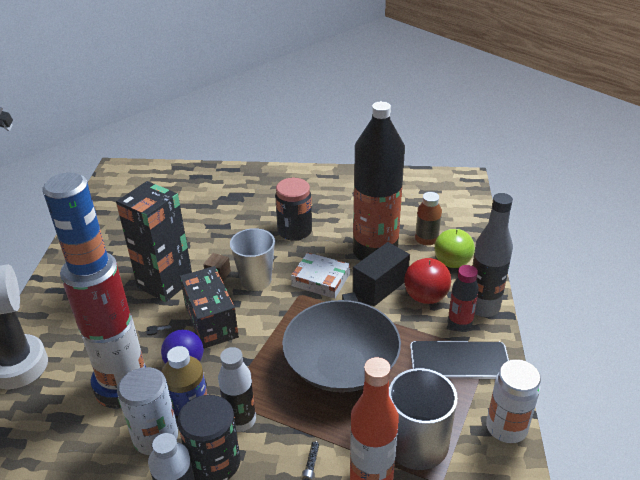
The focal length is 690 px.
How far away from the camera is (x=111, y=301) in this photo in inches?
36.76

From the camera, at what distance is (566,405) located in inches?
82.26

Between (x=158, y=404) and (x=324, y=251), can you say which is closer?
(x=158, y=404)

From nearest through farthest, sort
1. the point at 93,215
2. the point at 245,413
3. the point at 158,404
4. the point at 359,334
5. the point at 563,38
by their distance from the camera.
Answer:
the point at 93,215 → the point at 158,404 → the point at 245,413 → the point at 359,334 → the point at 563,38

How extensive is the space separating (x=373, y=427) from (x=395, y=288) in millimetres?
438

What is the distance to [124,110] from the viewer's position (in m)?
3.52

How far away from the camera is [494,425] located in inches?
38.72

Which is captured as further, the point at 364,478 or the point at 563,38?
the point at 563,38

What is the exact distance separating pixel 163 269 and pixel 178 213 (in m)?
0.10

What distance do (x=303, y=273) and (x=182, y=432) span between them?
430 millimetres

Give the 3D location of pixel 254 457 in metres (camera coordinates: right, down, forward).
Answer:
(-0.094, 0.311, 0.983)

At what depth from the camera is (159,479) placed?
879 mm

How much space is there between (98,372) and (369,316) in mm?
433

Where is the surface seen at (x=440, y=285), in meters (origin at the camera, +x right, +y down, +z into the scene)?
(0.206, 0.078, 1.175)

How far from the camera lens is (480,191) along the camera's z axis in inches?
58.60

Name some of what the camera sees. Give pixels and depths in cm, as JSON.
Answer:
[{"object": "mug", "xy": [423, 404], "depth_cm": 100.7}]

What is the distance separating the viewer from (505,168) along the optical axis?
311.6cm

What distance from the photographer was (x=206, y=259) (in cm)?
132.6
